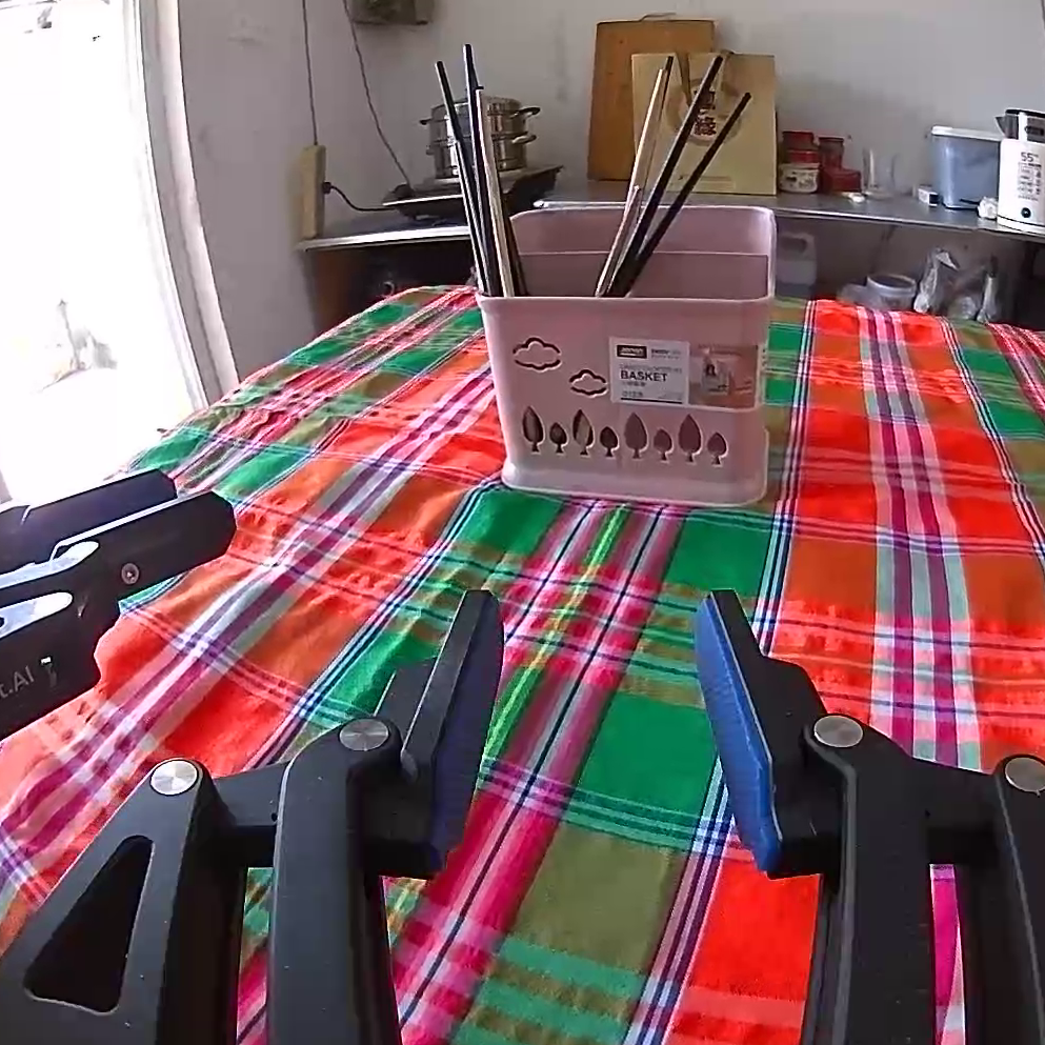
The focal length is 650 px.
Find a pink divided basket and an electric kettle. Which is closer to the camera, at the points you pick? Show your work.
Pink divided basket: at (625, 399), depth ≈ 32.0 cm
Electric kettle: at (1033, 199), depth ≈ 94.4 cm
Depths: 32.0 < 94.4
Closer to the camera: pink divided basket
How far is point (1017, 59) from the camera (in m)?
1.131
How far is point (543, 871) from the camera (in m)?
0.166
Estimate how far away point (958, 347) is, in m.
0.509
